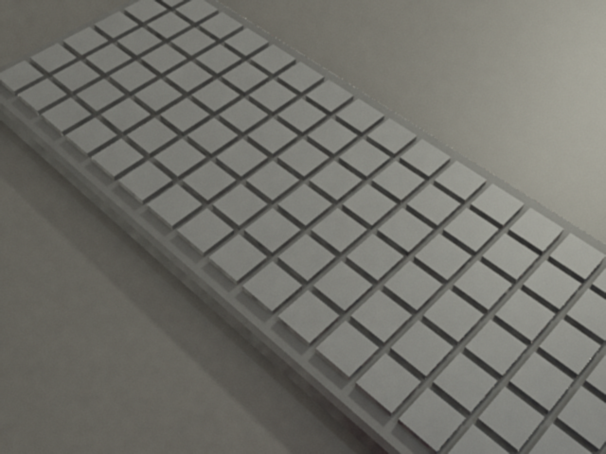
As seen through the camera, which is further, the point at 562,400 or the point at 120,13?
the point at 120,13

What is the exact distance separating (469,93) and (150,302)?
19.5 centimetres

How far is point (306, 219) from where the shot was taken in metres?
0.292

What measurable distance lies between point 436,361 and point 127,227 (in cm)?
13.8

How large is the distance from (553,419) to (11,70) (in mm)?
284

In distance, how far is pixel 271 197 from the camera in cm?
29.9

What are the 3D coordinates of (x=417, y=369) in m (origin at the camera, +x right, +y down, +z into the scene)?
(0.040, 0.050, 0.252)

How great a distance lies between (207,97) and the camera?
1.103 ft

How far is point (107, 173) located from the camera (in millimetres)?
308

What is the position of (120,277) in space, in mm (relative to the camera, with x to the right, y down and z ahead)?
(-74, 21, 293)

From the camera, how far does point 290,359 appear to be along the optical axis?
0.843ft

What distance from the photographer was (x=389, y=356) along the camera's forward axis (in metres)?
0.258

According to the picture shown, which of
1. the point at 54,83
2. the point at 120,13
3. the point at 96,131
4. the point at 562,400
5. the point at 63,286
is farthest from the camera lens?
the point at 120,13

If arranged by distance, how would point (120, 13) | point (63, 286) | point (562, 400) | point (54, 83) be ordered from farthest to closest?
point (120, 13) > point (54, 83) > point (63, 286) > point (562, 400)

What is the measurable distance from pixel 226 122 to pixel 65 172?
7.5 centimetres

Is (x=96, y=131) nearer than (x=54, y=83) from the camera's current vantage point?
Yes

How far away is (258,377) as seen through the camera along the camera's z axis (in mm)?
267

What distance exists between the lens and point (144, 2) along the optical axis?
0.381 meters

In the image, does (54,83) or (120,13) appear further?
(120,13)

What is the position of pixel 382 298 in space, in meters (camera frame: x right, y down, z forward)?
(0.030, 0.027, 0.270)

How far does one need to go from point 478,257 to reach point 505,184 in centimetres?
4.3

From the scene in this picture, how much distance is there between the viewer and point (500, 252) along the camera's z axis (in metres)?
0.285

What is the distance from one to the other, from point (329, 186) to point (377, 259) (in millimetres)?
42
